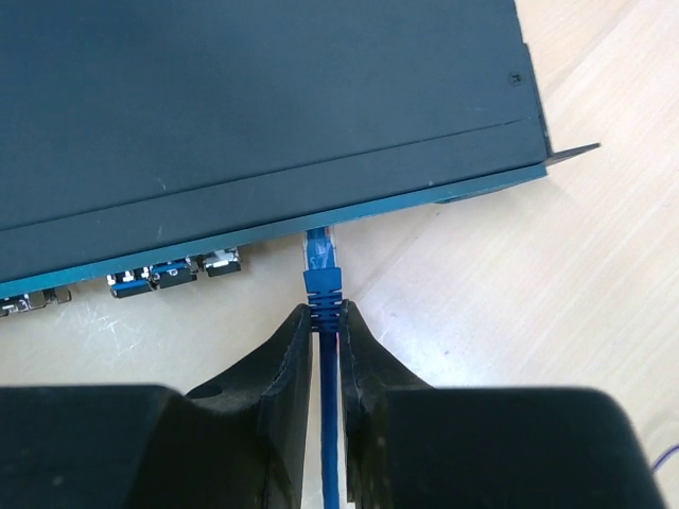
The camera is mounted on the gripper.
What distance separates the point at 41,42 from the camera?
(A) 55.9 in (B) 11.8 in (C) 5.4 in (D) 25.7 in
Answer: C
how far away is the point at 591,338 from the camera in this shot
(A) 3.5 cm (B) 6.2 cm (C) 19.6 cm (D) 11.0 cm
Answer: C
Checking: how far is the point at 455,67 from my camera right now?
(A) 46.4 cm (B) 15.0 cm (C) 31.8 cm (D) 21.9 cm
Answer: B
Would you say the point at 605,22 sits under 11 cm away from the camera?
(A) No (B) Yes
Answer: A
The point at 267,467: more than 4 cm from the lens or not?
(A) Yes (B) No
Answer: A
